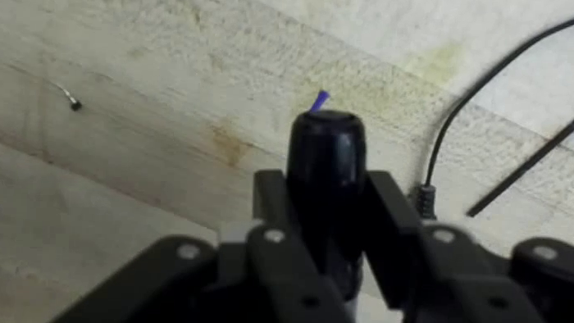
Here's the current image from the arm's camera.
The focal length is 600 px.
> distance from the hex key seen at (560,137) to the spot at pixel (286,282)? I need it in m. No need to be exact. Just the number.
0.19
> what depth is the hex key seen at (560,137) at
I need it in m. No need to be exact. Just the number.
0.25
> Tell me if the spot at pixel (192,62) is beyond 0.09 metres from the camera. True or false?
True.
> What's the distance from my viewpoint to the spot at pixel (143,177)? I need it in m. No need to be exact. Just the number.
0.24
